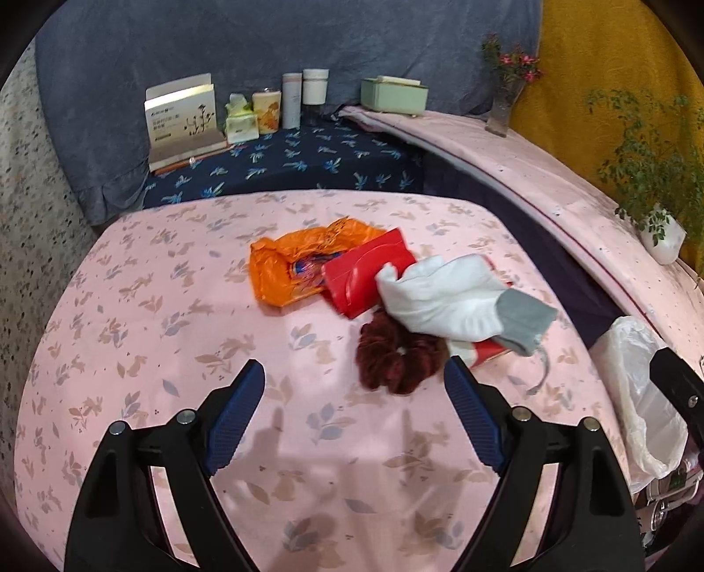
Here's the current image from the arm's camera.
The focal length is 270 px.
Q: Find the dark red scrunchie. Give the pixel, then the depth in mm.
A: (x=396, y=357), 184 mm
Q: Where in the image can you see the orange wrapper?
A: (x=290, y=263)
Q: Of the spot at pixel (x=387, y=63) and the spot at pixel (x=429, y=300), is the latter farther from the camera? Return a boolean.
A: false
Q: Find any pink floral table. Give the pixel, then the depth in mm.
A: (x=175, y=330), 204 mm
